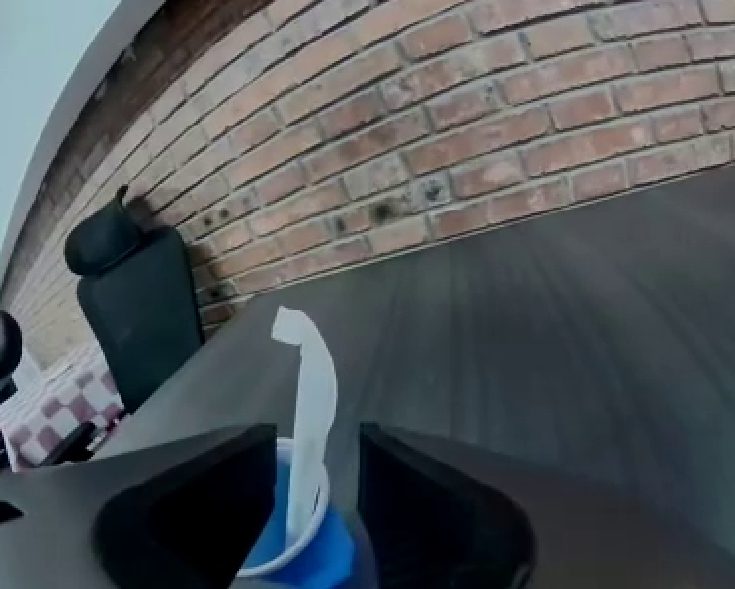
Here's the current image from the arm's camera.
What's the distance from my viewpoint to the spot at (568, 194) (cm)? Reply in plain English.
Relative to the camera, the spot at (568, 194) sits at a depth of 43.0cm.
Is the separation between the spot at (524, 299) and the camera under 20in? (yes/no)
yes
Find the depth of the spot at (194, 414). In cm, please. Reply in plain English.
The spot at (194, 414) sits 32.0cm from the camera.
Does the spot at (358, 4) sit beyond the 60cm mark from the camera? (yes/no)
no
